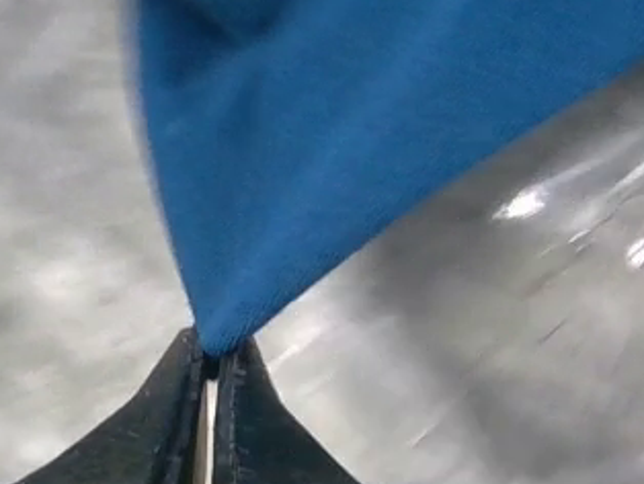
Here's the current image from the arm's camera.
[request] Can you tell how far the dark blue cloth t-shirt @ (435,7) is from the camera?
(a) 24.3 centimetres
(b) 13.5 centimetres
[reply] (b) 13.5 centimetres
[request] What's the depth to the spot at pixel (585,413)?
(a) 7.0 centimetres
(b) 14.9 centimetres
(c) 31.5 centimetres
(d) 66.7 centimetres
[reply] (b) 14.9 centimetres
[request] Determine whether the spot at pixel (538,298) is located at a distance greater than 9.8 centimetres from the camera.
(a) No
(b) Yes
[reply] (b) Yes
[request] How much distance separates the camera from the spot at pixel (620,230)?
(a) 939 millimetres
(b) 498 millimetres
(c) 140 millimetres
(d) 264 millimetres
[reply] (c) 140 millimetres
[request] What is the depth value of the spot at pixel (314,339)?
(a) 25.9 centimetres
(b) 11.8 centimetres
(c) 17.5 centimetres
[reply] (c) 17.5 centimetres
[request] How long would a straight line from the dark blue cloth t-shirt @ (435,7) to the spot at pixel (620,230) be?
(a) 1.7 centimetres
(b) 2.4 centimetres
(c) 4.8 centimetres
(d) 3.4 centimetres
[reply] (c) 4.8 centimetres
